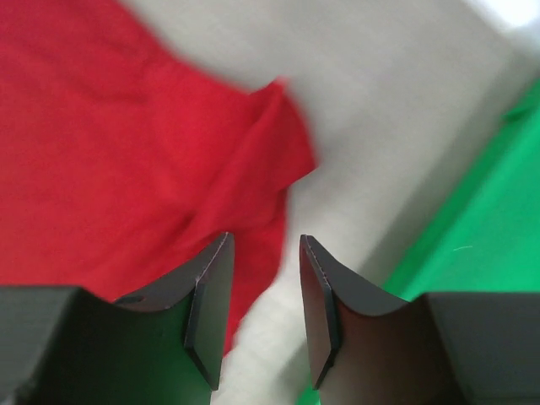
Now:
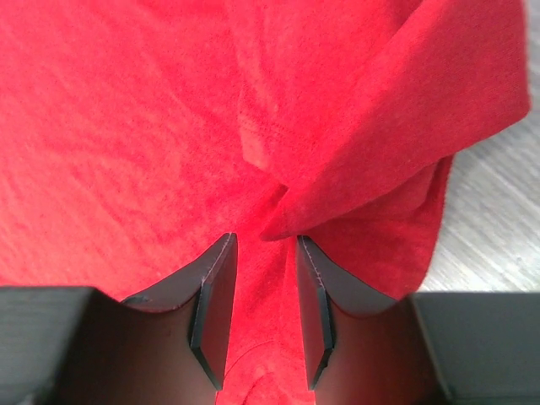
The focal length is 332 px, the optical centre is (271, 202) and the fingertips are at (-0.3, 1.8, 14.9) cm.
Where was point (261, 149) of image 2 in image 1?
[174, 187]
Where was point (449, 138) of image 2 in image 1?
[284, 178]
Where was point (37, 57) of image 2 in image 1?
out of view
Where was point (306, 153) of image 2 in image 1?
[211, 186]
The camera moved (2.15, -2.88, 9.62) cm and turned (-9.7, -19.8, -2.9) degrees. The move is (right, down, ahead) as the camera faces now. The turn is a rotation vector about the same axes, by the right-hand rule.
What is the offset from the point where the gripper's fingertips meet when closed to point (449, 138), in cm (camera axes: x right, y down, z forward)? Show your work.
Match in image 1: (284, 178)
Lens distortion: too large to triangulate
Depth ≈ 13.7 cm
Right of the camera = (x - centre x) × depth / focal length = (449 - 271) × 13.7 / 332 = 7.3 cm
Down from the camera = (y - centre y) × depth / focal length = (138 - 202) × 13.7 / 332 = -2.6 cm
Offset = (right, down, depth) - fingertips = (7.3, -2.6, 13.7) - (-0.3, 1.8, 14.9) = (7.6, -4.4, -1.2) cm
Would the fingertips close on that exact spot? no
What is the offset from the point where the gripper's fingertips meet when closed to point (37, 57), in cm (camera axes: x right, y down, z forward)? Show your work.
Match in image 1: out of view, so can't triangulate
Depth ≈ 24.6 cm
Right of the camera ≈ -17.6 cm
Down from the camera ≈ -10.9 cm
Offset = (right, down, depth) - fingertips = (-17.6, -10.9, 24.6) - (-0.3, 1.8, 14.9) = (-17.3, -12.7, 9.7) cm
Would the fingertips close on that exact spot? no
